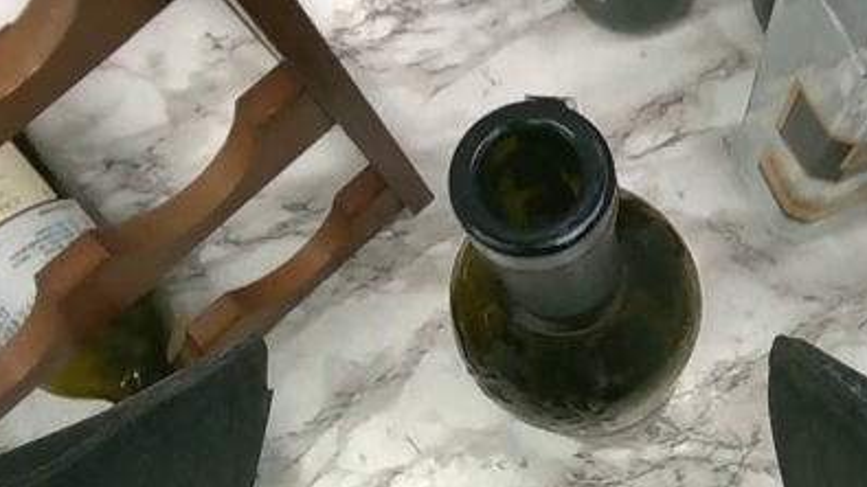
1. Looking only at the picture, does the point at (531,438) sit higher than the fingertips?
no
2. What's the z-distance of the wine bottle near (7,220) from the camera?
39.2 centimeters
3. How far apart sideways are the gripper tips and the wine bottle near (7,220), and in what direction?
left by 24.2 centimeters
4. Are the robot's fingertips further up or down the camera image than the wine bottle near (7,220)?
down
